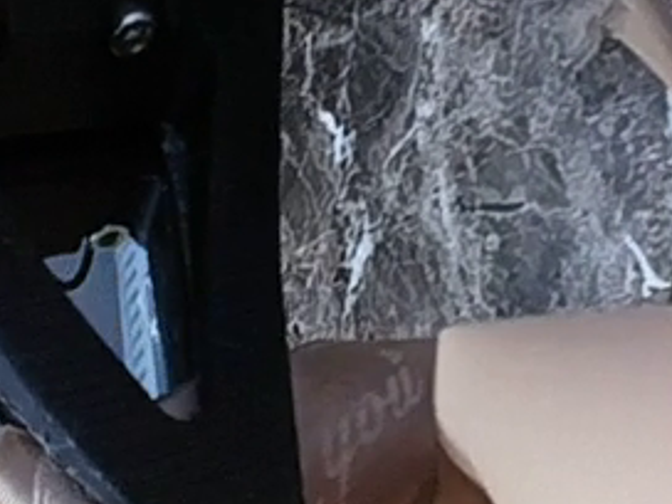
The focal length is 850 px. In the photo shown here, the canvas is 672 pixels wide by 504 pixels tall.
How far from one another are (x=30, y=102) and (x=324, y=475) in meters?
0.06

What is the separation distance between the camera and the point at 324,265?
0.29m

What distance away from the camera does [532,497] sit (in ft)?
0.26

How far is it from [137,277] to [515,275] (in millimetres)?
270

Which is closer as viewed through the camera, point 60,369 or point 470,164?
point 60,369

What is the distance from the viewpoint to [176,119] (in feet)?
0.36

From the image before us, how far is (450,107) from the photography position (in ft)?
0.78

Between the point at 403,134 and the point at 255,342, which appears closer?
the point at 255,342

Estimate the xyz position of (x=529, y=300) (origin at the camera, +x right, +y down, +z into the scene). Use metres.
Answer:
(0.047, 0.012, 0.203)

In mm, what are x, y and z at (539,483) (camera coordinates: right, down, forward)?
(19, 22, 77)

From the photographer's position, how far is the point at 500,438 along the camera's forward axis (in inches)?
3.21

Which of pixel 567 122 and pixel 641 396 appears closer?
pixel 641 396

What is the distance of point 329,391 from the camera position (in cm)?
9.7

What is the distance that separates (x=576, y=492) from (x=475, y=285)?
0.485 feet

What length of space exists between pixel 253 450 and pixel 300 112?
0.781 feet

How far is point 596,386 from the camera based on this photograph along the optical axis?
2.98 inches

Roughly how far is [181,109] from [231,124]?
12 mm

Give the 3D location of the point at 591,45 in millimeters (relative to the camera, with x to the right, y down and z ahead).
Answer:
(61, -50, 193)

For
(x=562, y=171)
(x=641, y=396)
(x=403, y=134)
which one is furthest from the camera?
(x=403, y=134)

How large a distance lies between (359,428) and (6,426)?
40 millimetres

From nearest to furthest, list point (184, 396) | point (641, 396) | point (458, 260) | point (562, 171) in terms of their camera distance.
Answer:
point (641, 396) < point (184, 396) < point (562, 171) < point (458, 260)

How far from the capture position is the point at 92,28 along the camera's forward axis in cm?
9.9

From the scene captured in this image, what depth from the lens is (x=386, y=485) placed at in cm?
9.6
